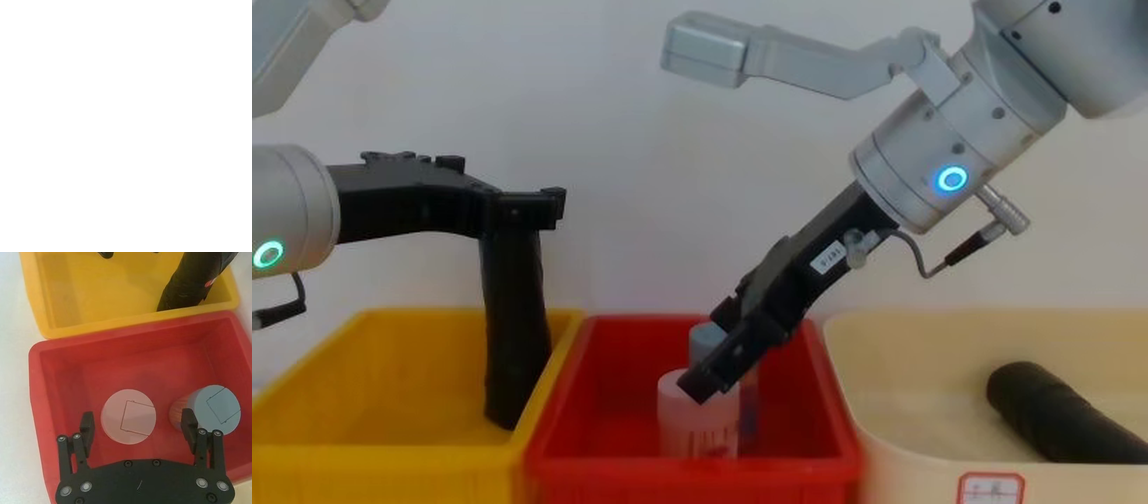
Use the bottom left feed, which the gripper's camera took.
Q: Say the depth of the blue-lidded cup seen at 212,406. I need it in mm. Answer in JSON.
A: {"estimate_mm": 197}
Q: Range to point 93,260 in mm? Answer in JSON.
A: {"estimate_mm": 311}
Q: depth from camera for point 250,391
I need it in mm. Answer in JSON.
A: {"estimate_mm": 234}
Q: Depth of point 182,483 from the viewer in mm? Answer in JSON.
A: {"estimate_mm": 101}
Q: Tell me which of the pink-lidded cup seen at 128,416 and point 102,360 is more distant from the lens. Answer in JSON.
A: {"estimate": "point 102,360"}
Q: Point 15,480 closer than 300 millimetres to the lens? Answer in JSON.
A: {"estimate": true}
Q: Report the depth value at point 240,361. I need it in mm. Answer in JSON.
A: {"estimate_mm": 240}
Q: What's the range from the camera to point 95,457 in mm? Answer in JSON.
A: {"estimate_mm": 251}
